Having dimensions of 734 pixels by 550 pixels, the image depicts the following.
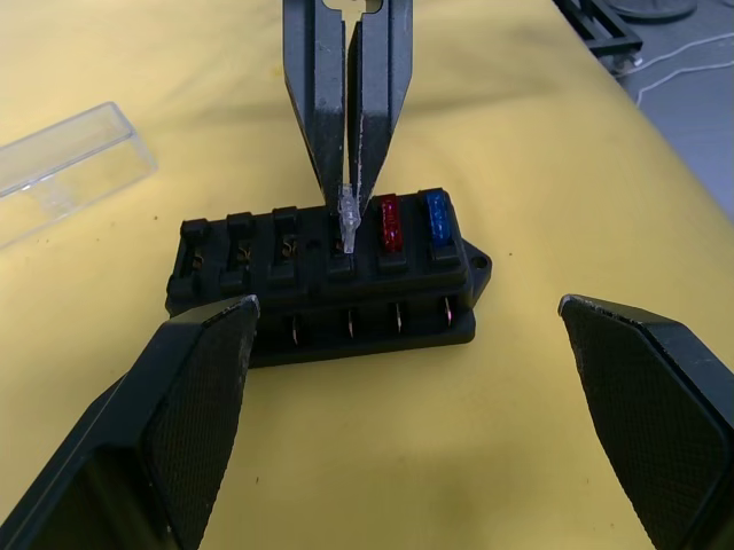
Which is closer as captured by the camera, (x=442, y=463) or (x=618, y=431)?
(x=618, y=431)

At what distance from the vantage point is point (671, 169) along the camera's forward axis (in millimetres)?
179

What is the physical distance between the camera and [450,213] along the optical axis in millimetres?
140

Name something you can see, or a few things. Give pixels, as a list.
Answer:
- clear cover (63, 171)

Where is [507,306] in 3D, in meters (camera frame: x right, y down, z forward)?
(0.046, 0.011, 0.149)

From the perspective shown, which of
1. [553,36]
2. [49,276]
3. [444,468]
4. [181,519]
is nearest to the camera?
[181,519]

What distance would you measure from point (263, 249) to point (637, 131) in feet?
0.549

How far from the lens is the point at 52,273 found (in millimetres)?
175

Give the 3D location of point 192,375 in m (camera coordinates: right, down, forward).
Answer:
(-0.027, 0.015, 0.068)

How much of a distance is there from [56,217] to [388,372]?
16.1cm

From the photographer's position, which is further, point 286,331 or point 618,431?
point 286,331

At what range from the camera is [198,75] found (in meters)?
0.245

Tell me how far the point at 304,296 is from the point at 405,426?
0.047 meters

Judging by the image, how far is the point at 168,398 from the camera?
6.1 cm

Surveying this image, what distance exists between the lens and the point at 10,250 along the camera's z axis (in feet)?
0.604

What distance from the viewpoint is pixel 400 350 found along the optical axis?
0.144m

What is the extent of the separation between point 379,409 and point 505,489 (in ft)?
0.131

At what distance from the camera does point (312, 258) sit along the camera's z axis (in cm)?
13.7
